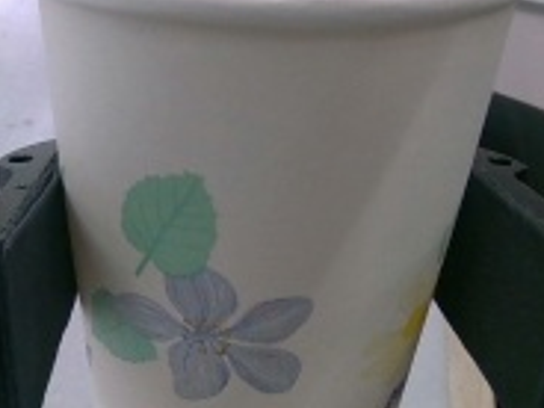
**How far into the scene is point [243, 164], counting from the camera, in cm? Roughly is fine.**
7

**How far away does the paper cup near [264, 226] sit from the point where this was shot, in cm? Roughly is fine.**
7

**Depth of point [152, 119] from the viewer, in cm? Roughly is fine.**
7

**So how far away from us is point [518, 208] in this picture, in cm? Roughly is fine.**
9

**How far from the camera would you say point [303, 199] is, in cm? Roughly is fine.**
7

